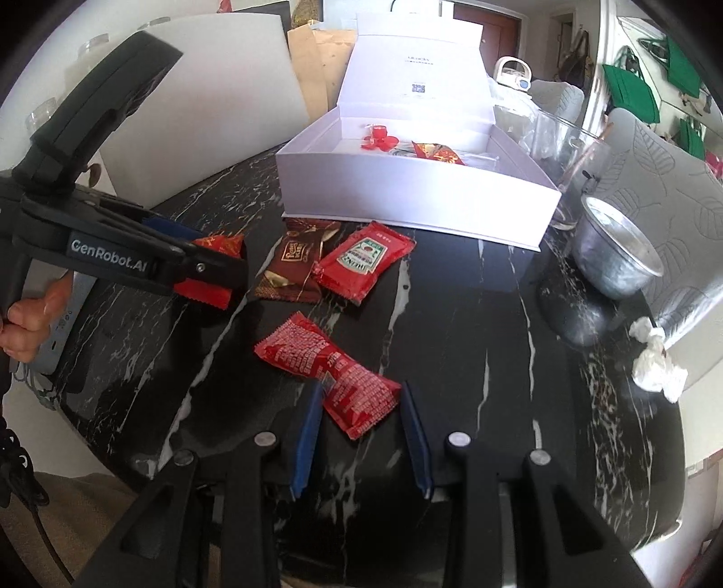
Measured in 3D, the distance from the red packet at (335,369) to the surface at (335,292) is 5.0cm.
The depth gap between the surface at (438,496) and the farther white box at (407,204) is 13.4cm.
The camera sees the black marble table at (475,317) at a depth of 15.8cm.
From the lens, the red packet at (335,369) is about 12.5cm away.
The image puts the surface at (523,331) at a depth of 15.2cm.
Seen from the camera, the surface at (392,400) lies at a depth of 12.0cm.
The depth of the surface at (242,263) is 15.1cm.
